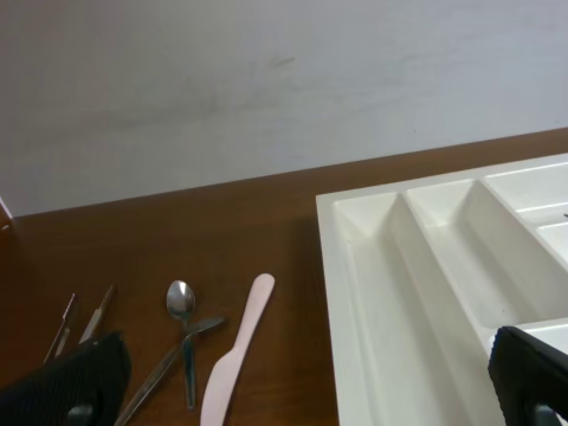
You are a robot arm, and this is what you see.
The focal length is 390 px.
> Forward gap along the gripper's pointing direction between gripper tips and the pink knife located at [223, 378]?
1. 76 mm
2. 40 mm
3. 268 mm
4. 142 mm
4.
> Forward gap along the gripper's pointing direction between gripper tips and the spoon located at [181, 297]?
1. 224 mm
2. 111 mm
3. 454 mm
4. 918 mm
1.
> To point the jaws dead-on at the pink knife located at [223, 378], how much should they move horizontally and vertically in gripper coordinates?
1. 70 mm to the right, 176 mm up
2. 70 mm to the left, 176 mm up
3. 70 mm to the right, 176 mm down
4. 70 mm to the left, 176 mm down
4.
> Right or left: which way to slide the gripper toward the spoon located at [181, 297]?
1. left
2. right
1.
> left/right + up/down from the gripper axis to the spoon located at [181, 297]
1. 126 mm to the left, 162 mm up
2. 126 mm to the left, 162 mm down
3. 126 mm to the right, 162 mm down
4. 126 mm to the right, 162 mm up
2.
